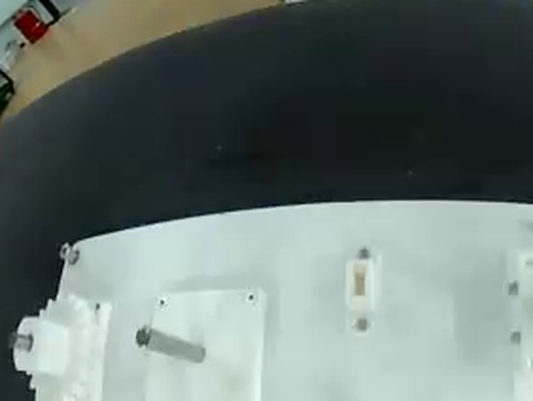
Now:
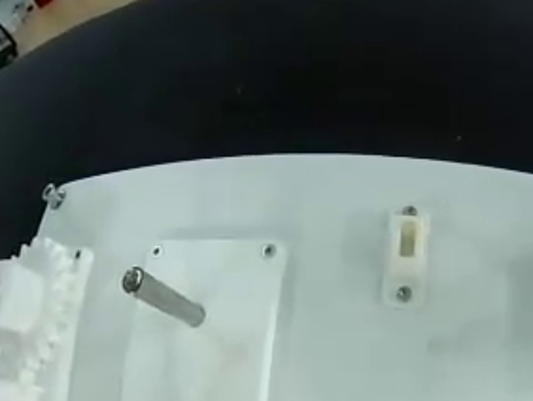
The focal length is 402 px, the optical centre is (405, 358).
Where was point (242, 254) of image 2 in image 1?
[231, 301]
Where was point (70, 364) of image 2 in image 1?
[100, 397]
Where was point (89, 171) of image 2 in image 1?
[98, 229]
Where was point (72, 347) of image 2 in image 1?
[100, 383]
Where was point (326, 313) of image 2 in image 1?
[301, 344]
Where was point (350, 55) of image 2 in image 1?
[313, 103]
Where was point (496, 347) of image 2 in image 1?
[444, 362]
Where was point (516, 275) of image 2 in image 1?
[461, 298]
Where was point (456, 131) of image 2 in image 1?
[409, 167]
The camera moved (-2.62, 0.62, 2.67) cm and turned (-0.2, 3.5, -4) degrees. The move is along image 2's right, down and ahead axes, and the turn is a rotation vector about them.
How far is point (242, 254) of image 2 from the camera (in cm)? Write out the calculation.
In image 1: (231, 301)
Lens distortion: too large to triangulate
Depth by eye ≈ 13.6 cm
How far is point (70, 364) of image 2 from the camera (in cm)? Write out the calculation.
In image 1: (100, 397)
Lens distortion: too large to triangulate
Depth by eye ≈ 13.1 cm
